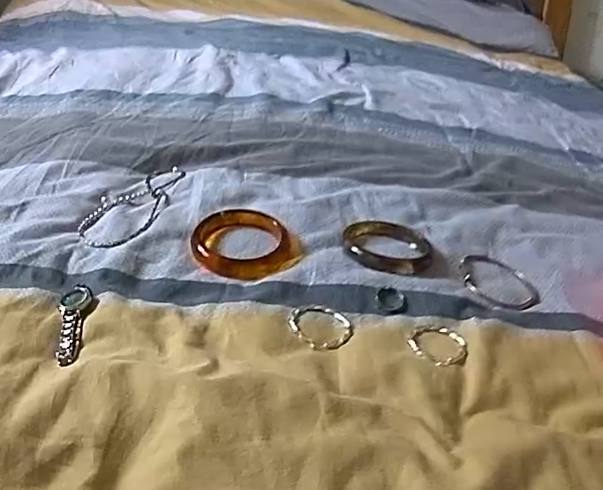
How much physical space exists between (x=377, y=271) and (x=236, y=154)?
0.758 ft

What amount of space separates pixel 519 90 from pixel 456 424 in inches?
39.05

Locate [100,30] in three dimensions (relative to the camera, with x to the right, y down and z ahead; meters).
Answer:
(-0.447, -0.529, 1.165)

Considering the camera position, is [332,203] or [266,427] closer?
[266,427]

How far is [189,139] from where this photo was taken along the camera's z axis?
23.13 inches

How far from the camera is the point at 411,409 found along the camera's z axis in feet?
0.957

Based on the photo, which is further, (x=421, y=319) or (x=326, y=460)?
(x=421, y=319)

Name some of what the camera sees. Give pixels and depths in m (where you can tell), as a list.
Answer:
- watch (72, 323): 0.326 m
- small dark ring (390, 301)
- dark brown bangle (388, 248)
- amber bangle (247, 244)
- silver bead chain (128, 213)
- thin silver bangle (501, 281)

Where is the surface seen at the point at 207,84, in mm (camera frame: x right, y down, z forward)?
(-131, -245, 789)

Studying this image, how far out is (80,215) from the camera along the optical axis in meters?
0.433

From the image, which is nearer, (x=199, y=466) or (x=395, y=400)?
(x=199, y=466)

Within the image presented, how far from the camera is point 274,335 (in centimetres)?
33.7

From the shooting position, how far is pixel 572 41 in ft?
6.304

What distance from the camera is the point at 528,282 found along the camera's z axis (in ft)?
1.437

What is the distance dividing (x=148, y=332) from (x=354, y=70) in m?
0.793

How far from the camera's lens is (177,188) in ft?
1.606

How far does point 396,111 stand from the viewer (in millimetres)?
784

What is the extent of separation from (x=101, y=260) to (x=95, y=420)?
0.156 metres
